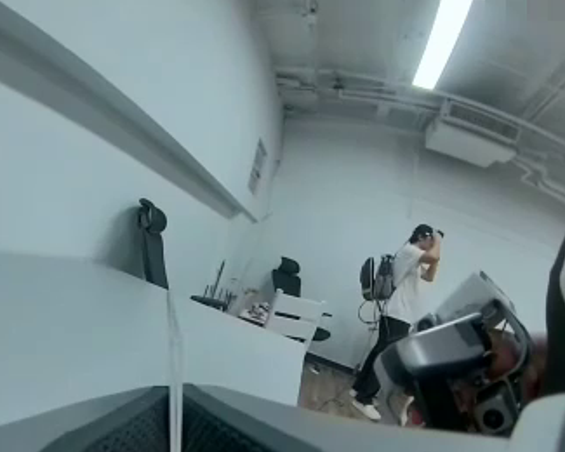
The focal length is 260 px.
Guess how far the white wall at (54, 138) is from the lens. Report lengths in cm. ~69.4 centimeters
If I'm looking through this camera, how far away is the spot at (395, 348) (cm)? ~16.7 centimeters
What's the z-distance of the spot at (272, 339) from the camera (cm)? ~75.4 centimeters
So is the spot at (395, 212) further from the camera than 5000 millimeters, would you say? no
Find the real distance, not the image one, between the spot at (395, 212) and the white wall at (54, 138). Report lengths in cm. ~333.5 centimeters
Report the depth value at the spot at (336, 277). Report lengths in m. ~3.166 meters
